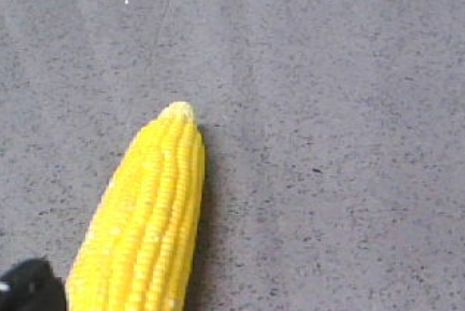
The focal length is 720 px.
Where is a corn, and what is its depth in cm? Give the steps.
Position in the image: (128, 277)
Edge pixels: (86, 235), (191, 255)
Size in pixels = √((191 - 86)² + (255 - 235)²) = 107 px
Actual size ≈ 4.8 cm
Distance = focal length × actual size / size in pixels = 720 × 4.8 / 107 = 32.3 cm
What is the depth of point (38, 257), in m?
0.390
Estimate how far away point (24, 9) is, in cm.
61.0
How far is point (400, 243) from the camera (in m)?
0.365
